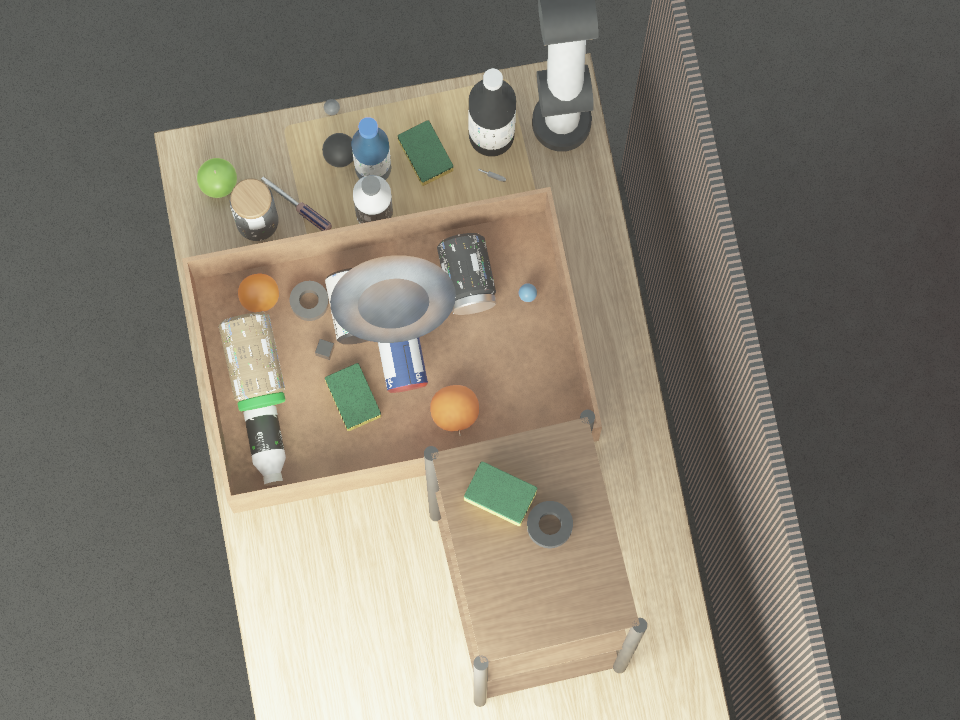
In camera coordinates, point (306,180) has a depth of 4.61 m.
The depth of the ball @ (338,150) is 4.56 m.
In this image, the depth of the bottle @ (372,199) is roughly 4.46 m.
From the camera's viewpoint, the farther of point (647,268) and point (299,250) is point (647,268).
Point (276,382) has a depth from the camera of 4.41 m.
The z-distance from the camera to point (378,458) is 4.51 m.
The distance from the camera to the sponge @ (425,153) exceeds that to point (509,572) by 0.67 m.
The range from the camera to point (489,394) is 4.53 m.
